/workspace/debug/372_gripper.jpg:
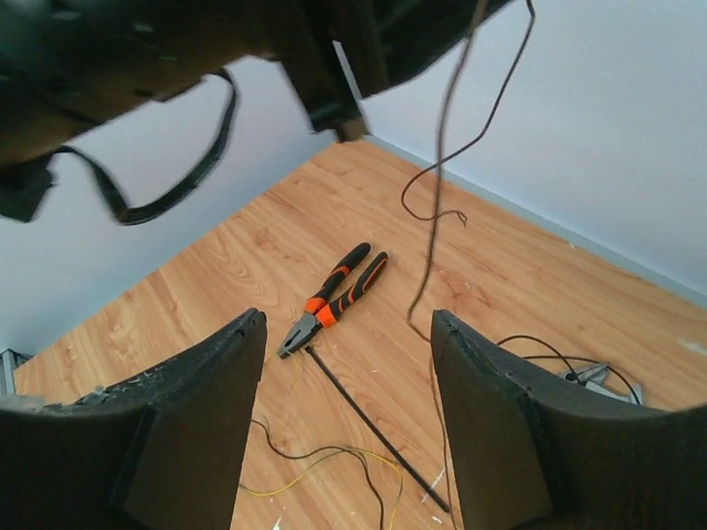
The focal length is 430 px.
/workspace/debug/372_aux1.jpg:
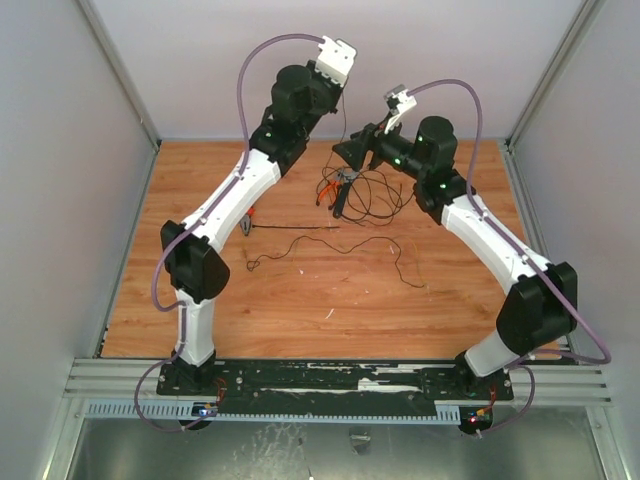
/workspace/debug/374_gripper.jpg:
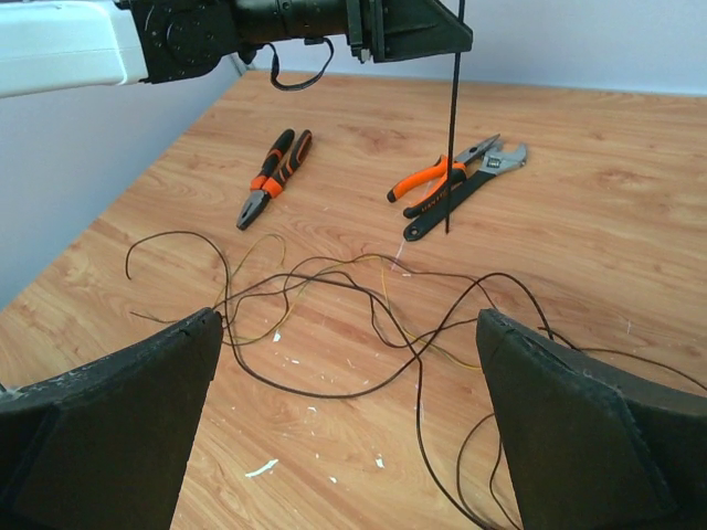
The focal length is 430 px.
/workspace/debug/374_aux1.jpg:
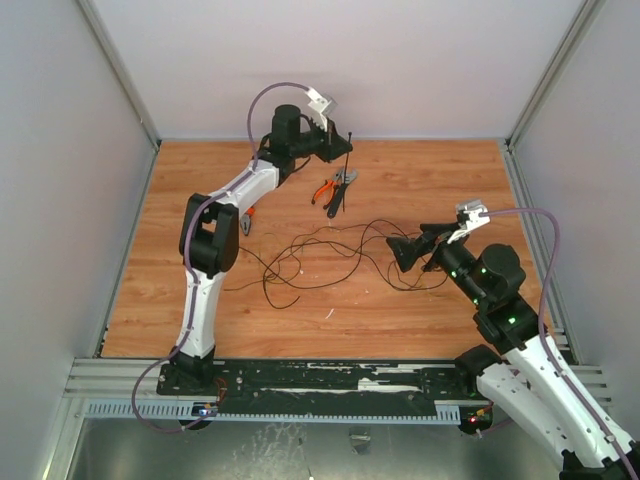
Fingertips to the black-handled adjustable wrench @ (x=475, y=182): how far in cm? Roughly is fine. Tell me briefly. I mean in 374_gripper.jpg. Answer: Estimated at 42 centimetres.
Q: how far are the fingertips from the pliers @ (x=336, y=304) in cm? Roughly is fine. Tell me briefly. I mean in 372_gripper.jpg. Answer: Close to 41 centimetres.
